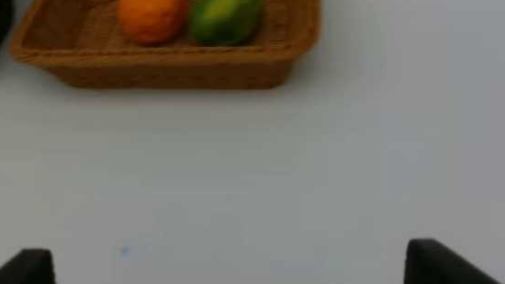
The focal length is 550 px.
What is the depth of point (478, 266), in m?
0.395
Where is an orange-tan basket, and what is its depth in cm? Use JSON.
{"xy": [47, 27], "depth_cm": 56.9}
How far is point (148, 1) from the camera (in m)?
0.544
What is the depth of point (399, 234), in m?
0.418
